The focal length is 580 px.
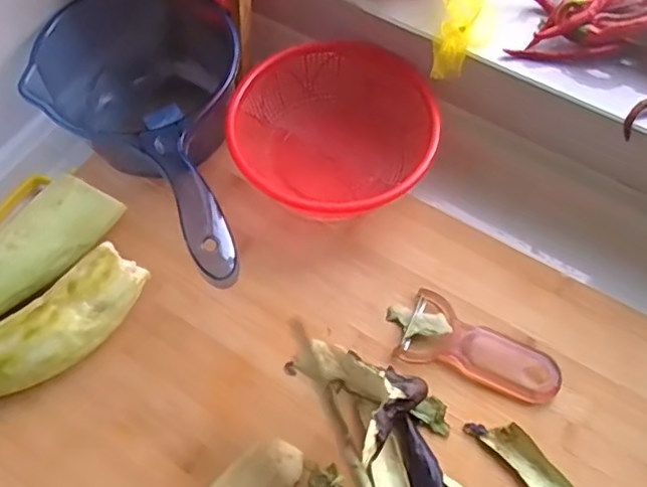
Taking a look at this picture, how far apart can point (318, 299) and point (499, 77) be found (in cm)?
37.3

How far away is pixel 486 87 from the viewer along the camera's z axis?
2.230 feet

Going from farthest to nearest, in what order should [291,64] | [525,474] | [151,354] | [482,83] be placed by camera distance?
[482,83] > [291,64] > [151,354] > [525,474]

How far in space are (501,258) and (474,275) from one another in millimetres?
30

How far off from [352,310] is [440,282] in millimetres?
79

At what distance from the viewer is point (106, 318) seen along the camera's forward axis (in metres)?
0.431

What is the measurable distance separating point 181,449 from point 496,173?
19.71 inches

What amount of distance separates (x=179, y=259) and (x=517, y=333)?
28.6 centimetres

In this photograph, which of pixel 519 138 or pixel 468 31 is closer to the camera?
pixel 468 31

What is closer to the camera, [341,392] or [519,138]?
[341,392]

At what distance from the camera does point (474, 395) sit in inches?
17.35

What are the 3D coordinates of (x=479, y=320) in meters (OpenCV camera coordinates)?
(0.124, 0.061, 0.462)

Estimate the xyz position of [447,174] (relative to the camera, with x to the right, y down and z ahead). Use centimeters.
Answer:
(15.8, -8.8, 74.0)

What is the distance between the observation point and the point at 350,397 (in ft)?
1.447

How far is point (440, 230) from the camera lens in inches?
19.99

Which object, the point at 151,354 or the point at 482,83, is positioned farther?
the point at 482,83

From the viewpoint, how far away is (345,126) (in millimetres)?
575

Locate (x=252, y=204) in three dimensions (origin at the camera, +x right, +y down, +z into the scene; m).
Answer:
(-0.063, -0.034, 0.518)

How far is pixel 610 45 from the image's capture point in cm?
46.9

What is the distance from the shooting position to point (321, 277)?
491 mm

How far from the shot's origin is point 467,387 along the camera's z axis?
443 millimetres

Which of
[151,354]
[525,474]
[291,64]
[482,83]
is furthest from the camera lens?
[482,83]

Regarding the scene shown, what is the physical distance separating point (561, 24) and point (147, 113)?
379 mm
